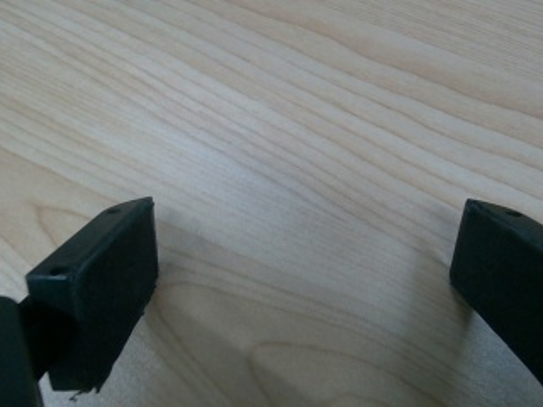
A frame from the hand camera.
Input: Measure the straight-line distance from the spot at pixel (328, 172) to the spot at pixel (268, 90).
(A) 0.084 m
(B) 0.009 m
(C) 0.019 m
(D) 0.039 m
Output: (D)
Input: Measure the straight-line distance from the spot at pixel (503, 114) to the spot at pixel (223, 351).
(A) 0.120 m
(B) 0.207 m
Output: (A)
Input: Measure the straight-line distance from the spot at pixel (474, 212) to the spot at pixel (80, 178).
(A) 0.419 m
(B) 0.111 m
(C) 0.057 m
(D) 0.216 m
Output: (B)
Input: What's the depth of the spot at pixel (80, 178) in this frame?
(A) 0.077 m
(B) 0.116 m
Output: (B)
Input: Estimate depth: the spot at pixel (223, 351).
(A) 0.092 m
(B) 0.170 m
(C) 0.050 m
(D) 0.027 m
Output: (A)
